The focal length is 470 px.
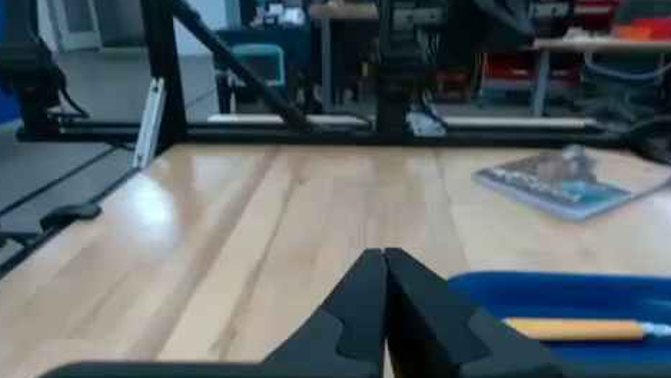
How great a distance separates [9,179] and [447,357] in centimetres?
350.7

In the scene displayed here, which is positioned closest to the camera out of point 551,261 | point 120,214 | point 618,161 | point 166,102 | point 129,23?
point 551,261

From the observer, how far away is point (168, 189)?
0.584 m

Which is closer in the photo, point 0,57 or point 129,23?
point 0,57

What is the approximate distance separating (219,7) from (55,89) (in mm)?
4269

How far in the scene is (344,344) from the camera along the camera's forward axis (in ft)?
0.202

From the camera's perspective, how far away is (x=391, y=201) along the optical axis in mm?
546

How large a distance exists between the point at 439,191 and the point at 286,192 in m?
0.189

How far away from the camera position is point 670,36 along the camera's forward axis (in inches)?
114.81

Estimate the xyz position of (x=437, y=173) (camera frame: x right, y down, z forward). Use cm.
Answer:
(13.6, -2.0, 62.1)

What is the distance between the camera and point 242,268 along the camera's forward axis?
0.418 meters

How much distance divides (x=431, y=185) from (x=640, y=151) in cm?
34.5

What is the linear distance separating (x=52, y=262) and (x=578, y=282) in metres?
0.458

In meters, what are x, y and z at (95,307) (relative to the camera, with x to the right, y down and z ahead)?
(-0.193, 0.094, 0.368)

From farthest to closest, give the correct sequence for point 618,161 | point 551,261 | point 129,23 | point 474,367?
point 129,23, point 618,161, point 551,261, point 474,367

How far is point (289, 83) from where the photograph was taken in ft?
9.176

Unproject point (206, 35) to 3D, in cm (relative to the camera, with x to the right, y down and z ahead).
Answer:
(-19.6, -23.5, 70.1)

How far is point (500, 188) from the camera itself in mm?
568

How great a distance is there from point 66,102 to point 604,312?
2.693 feet

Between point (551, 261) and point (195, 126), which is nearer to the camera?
point (551, 261)

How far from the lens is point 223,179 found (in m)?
0.612

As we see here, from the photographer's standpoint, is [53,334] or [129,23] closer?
[53,334]

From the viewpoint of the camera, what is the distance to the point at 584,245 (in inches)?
17.65
